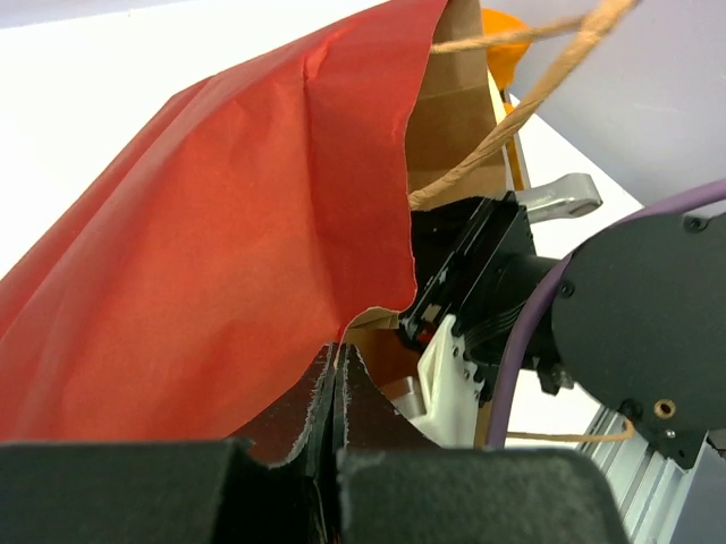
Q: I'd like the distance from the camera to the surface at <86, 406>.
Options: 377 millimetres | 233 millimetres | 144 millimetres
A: 144 millimetres
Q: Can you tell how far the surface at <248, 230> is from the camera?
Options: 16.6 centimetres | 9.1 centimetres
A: 16.6 centimetres
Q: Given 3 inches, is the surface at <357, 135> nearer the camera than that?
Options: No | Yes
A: No
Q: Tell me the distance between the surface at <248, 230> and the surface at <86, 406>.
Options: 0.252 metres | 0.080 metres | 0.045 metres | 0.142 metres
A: 0.080 metres
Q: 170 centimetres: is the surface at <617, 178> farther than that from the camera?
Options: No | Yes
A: No
